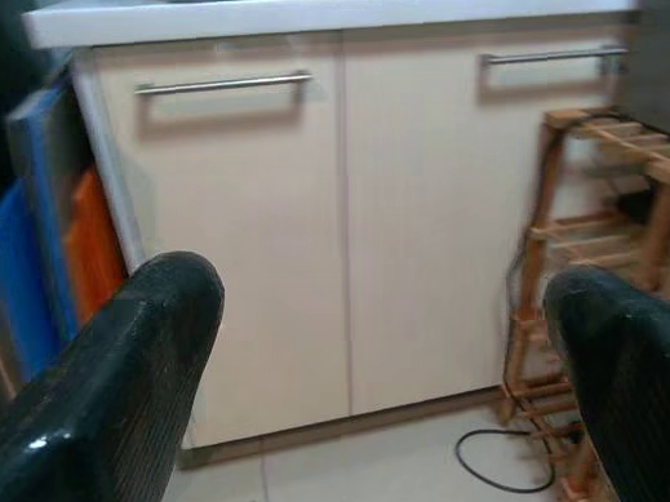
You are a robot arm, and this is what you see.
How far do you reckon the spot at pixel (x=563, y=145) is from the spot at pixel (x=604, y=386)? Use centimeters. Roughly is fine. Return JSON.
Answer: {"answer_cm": 70}
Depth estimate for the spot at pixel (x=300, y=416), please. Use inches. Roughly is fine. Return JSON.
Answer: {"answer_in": 36}
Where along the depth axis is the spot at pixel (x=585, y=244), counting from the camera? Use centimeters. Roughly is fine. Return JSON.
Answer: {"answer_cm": 73}
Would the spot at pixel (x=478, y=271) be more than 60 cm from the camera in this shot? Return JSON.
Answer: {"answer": true}
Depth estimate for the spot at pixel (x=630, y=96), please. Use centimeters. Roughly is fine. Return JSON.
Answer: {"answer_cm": 67}
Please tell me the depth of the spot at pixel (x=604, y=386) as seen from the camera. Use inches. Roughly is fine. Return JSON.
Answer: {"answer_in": 3}
